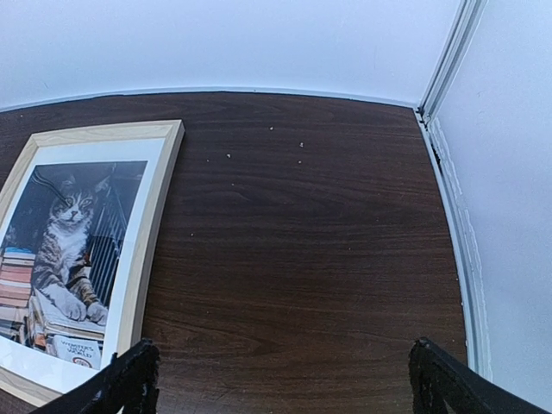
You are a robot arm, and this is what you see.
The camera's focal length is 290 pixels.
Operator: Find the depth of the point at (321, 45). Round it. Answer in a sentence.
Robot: It's roughly 18 in from the lens.
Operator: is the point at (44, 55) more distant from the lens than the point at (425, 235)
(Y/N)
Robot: Y
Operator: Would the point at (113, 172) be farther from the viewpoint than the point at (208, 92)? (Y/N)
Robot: N
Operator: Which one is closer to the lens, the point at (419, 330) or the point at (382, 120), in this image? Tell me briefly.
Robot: The point at (419, 330), I think.
